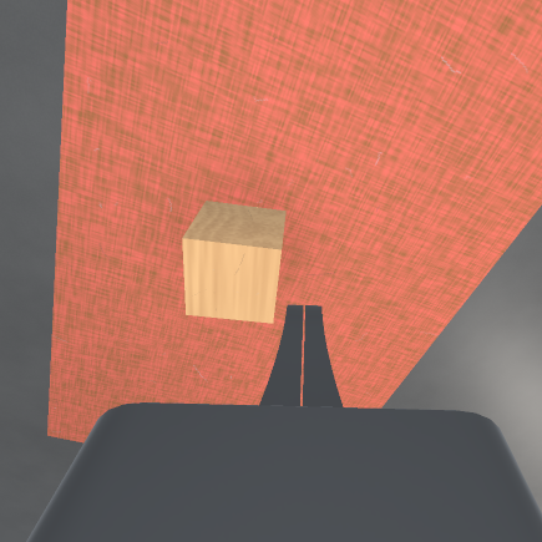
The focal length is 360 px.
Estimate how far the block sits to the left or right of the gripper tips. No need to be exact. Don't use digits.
left thirty-one millimetres
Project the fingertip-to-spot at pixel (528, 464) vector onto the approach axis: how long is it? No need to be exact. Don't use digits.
seventy millimetres
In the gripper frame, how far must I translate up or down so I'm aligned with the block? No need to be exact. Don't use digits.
up nine millimetres
